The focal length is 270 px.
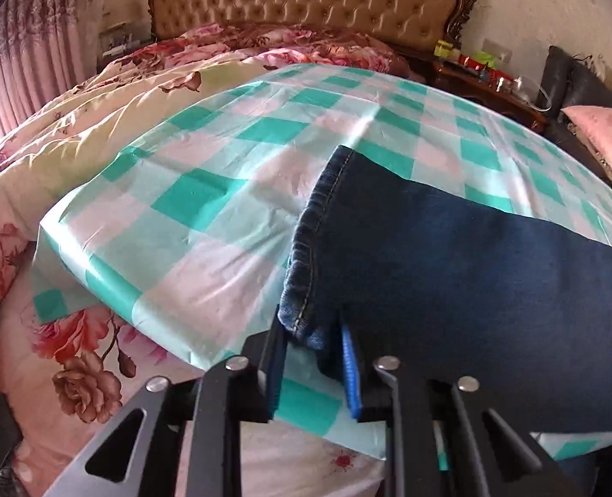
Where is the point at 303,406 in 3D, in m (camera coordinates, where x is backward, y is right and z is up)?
(-0.101, -0.001, -0.069)

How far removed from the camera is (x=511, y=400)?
93mm

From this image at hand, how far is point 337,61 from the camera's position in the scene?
0.615 metres

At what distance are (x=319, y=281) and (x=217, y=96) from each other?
1.113ft

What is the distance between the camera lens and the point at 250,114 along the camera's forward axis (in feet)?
0.907

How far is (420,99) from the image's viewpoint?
1.262 ft

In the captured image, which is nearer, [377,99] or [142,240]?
[142,240]

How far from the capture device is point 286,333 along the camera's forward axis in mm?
104

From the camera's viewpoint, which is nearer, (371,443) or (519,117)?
(371,443)

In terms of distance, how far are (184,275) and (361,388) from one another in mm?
108

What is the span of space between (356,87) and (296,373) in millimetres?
427

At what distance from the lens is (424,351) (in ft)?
0.380

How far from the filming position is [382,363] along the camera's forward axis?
7.6 cm

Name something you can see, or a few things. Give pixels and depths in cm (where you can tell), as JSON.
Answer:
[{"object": "green-and-white checked cloth", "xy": [212, 172], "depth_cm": 19.6}, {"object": "tufted headboard", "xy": [311, 5]}, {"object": "floral quilt", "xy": [57, 147]}, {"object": "cluttered wooden nightstand", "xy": [485, 88], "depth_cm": 74.6}]

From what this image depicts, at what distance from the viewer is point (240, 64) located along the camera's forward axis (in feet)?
1.583

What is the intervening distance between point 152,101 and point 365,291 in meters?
0.446

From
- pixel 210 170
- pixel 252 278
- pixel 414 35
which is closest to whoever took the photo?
pixel 252 278

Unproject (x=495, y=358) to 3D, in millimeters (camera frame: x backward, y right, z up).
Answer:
(-110, 105, -62)
